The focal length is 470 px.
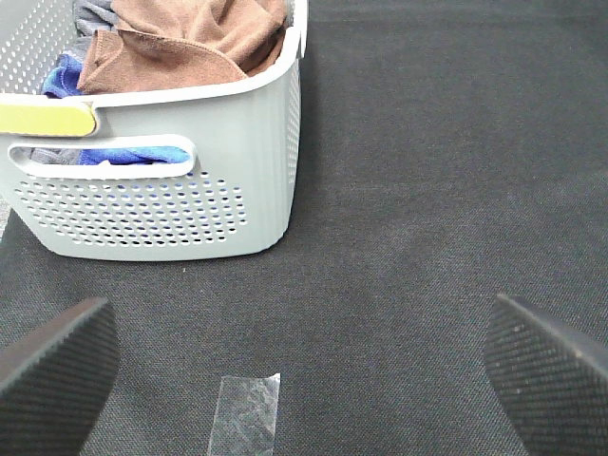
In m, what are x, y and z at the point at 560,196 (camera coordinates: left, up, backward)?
(-0.252, 0.011, -0.462)

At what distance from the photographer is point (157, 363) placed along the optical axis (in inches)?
14.24

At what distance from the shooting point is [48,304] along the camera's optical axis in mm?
396

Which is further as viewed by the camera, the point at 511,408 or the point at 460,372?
the point at 460,372

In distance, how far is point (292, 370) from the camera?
13.98 inches

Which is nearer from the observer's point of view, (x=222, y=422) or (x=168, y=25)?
(x=222, y=422)

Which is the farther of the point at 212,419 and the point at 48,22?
the point at 48,22

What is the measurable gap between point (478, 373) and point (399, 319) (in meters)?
0.068

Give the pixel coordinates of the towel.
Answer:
(185, 39)

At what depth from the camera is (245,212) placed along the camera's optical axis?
37.1 cm

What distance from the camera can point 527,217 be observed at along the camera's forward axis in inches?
17.56

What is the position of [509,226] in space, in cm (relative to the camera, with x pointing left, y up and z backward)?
(-19.3, -1.8, -43.9)

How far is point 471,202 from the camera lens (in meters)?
0.459

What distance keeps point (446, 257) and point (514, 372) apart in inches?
12.58

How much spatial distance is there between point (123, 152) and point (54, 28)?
183 mm

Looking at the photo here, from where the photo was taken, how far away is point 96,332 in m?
0.108

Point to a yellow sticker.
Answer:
(47, 117)

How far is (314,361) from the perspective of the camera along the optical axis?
1.179ft

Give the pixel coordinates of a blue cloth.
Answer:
[134, 151]
